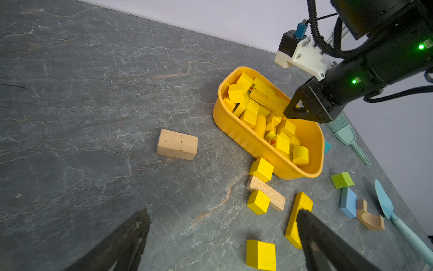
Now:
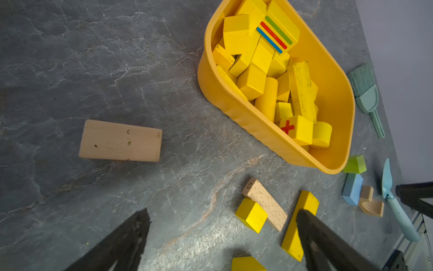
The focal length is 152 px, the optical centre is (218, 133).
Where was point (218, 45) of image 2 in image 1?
[226, 98]
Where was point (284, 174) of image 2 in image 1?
[282, 182]
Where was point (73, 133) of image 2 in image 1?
[149, 140]
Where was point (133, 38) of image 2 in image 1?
[180, 96]
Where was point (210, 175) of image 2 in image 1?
[226, 174]
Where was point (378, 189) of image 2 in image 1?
[378, 209]
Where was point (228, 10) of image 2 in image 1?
[231, 82]
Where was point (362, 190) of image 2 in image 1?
[357, 204]
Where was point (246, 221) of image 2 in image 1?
[254, 203]
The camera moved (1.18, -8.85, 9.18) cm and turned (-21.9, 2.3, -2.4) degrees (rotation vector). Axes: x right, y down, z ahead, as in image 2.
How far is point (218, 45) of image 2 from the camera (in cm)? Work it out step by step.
In image 1: (226, 98)
Lens distortion: small, but non-square pixels can throw off triangulation
Depth by eye ≈ 18.5 cm
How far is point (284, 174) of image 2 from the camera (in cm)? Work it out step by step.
In image 1: (282, 182)
Lens distortion: small
With the camera's turn undone = (282, 182) rotated by (21.9, -2.3, 2.4) degrees = (271, 124)
Disparity in y = 124 - 174 = -50 px
Pixels from centre = 124 - 133 = -9 px
Depth = (focal length × move down - pixels from centre × move ahead) / disparity = (152 × (-8.85) - (-9) × 9.18) / (-50) = (-1345.2 - (-82.62)) / (-50) = -1262.58 / (-50) = 25.3 cm
